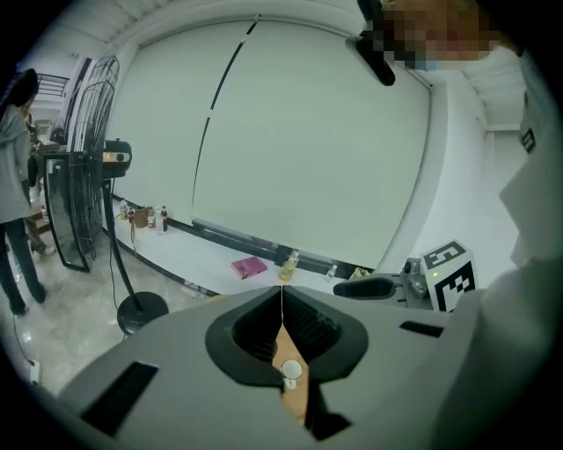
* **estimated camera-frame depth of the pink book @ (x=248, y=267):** 94.6 cm.
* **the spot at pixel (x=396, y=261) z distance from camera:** 88.3 cm.
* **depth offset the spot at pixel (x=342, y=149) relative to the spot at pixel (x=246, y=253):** -37.4 cm.
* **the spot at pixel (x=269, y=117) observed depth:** 72.9 cm.
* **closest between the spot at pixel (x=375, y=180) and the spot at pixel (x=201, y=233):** The spot at pixel (x=375, y=180).
